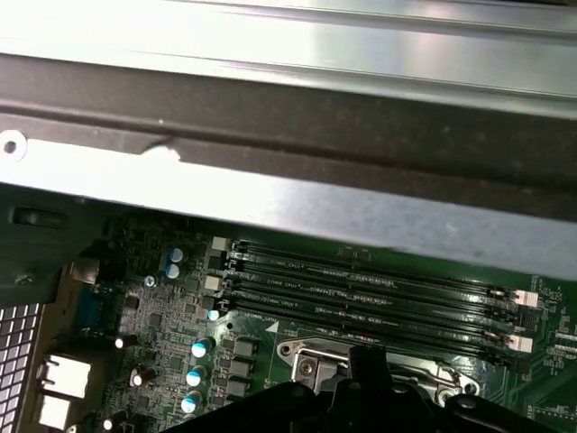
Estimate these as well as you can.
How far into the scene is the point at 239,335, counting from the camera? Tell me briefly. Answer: The estimated depth of the point at 239,335 from the camera is 19.1 cm.
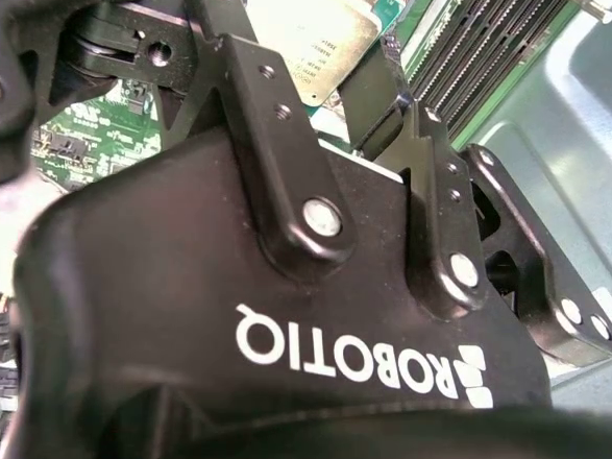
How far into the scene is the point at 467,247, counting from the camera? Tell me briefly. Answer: The estimated depth of the point at 467,247 from the camera is 9.0 cm.
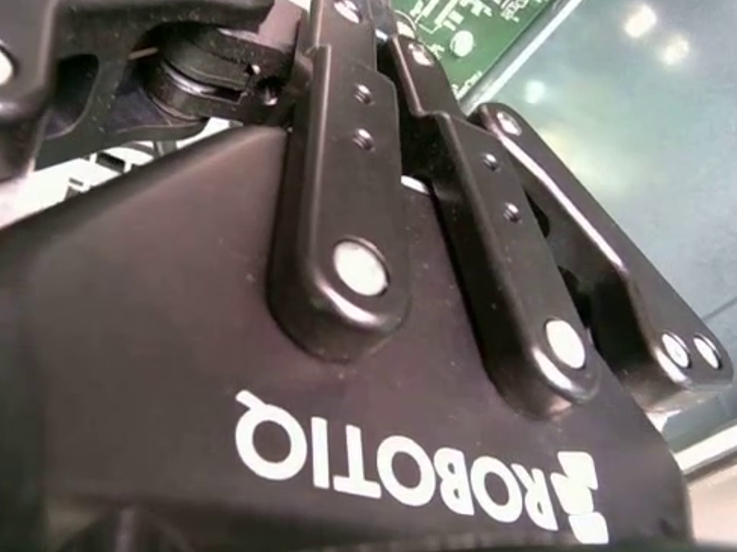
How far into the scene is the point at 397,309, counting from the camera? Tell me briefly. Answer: The estimated depth of the point at 397,309 from the camera is 7.2 cm.
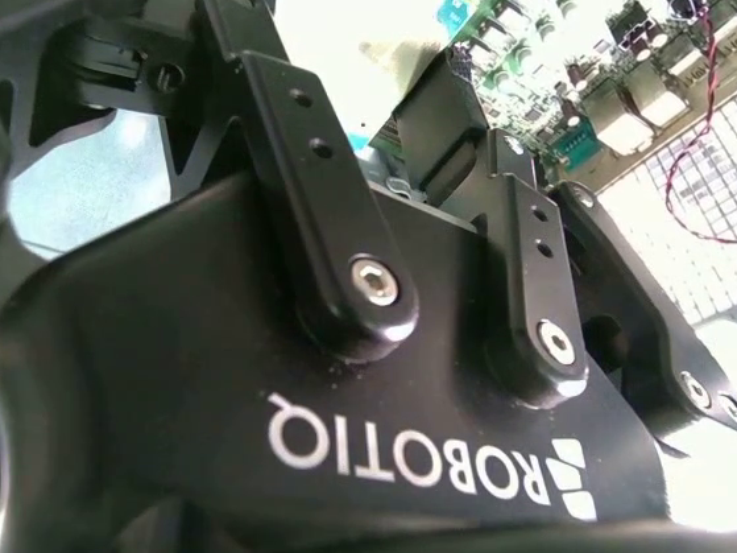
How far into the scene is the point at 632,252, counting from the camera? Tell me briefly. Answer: The estimated depth of the point at 632,252 from the camera is 13.1 cm.
